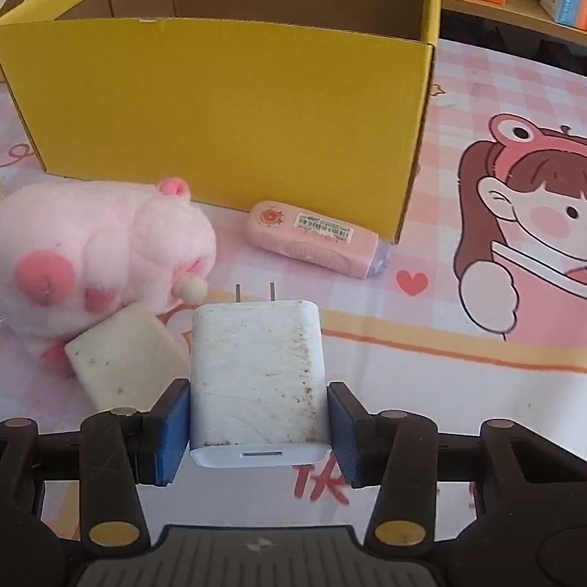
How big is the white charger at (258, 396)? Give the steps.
Actual span: about 4.9 cm
Edge pixels: (255, 301), (261, 466)
Apparent span = sqrt((261 - 255)^2 + (466 - 301)^2) = 165 px
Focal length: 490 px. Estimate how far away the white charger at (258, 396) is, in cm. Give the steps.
Depth = focal length * actual span / apparent span = 490 * 4.9 / 165 = 14.6 cm
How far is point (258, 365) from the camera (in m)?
0.137
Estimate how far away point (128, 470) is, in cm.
7.5
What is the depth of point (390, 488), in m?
0.068
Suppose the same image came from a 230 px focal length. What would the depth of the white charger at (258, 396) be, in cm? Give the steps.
Depth = focal length * actual span / apparent span = 230 * 4.9 / 165 = 6.8 cm
